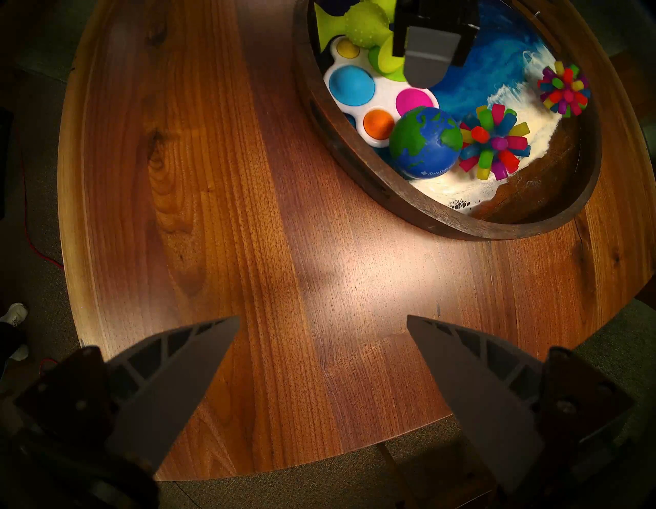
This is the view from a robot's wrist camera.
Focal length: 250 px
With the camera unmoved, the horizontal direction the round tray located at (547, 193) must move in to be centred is left.
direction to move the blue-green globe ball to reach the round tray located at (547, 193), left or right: right
